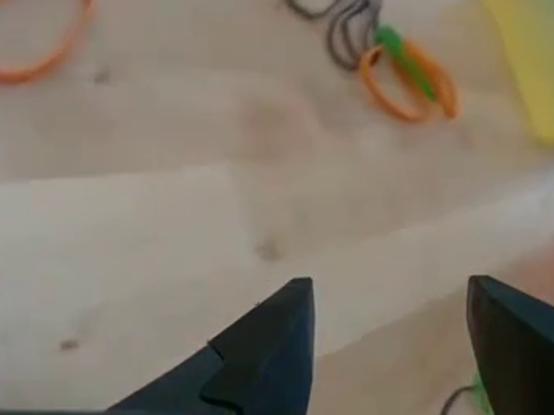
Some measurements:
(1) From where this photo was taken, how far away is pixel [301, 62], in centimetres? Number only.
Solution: 28.5
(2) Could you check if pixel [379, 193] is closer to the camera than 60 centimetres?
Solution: Yes
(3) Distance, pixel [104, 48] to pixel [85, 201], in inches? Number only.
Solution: 2.6
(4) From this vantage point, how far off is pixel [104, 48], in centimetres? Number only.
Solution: 21.4
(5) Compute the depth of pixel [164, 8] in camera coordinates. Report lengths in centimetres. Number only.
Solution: 23.9
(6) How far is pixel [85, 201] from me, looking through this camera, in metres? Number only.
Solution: 0.191
